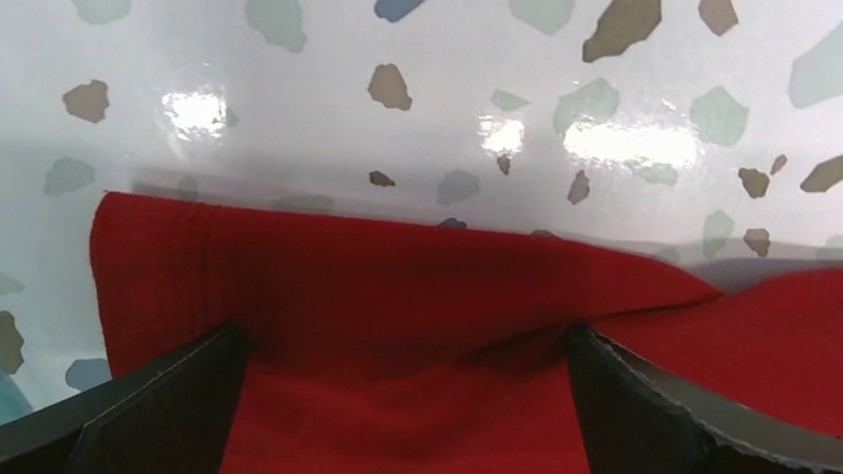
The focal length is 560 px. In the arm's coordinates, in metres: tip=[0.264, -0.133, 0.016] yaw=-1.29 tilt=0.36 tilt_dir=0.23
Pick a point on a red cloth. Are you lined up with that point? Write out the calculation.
Red cloth: at (404, 446)
Spot straight below the gripper: (403, 336)
Offset right in the picture ≈ 0.000 m
Offset up in the picture ≈ -0.035 m
Picture right, in the arm's axes = (cos(yaw), sin(yaw)) = (cos(-1.29), sin(-1.29)) = (0.277, -0.961)
Picture up, in the arm's axes = (-sin(yaw), cos(yaw)) = (0.961, 0.277)
Move = offset right · picture right + offset up · picture up = 0.000 · (0.277, -0.961) + (-0.035) · (0.961, 0.277) = (-0.034, -0.010) m
Goal = tip + move = (0.264, -0.133) + (-0.034, -0.010) = (0.230, -0.143) m
Distance to move = √((-0.034)² + (-0.010)²) = 0.035 m
Lined up (within 0.02 m)? 0.035 ≥ 0.02, so no
